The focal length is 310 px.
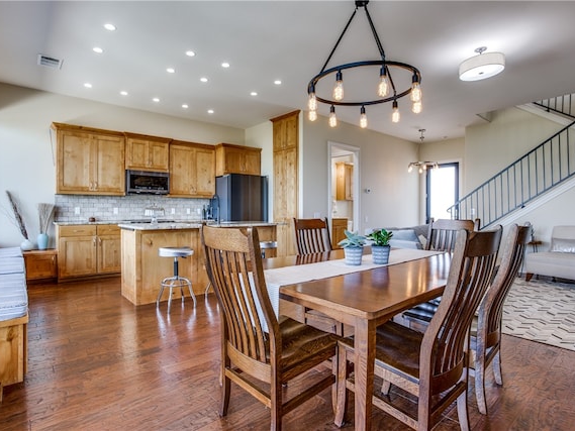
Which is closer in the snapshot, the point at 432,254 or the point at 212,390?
the point at 212,390

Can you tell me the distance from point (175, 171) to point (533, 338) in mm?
5776

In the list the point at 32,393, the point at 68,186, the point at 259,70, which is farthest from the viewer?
the point at 68,186

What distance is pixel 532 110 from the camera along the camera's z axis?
21.0ft

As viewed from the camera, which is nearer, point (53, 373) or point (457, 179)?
point (53, 373)

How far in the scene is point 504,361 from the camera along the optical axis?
7.96ft

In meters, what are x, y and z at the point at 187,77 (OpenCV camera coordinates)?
(-1.40, -1.93, 4.30)

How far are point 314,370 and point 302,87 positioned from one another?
381 centimetres

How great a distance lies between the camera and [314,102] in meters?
2.50

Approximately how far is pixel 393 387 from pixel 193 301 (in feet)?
8.45

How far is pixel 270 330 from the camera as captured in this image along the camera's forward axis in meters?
1.35

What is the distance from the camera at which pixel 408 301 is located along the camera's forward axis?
139cm

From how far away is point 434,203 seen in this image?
343 inches

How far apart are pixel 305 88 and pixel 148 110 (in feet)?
10.5

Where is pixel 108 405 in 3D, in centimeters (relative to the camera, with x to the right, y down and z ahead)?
(-104, 110, 178)

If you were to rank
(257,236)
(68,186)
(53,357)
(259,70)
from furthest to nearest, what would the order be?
(68,186)
(259,70)
(53,357)
(257,236)

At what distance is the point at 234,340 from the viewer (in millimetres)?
1579

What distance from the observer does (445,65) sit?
3.91 m

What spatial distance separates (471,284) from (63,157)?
5.74 metres

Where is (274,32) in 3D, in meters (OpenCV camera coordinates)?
(-0.14, -1.87, 3.18)

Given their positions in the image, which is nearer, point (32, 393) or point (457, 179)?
point (32, 393)

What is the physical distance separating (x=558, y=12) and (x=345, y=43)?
188cm

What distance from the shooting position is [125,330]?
2.88m
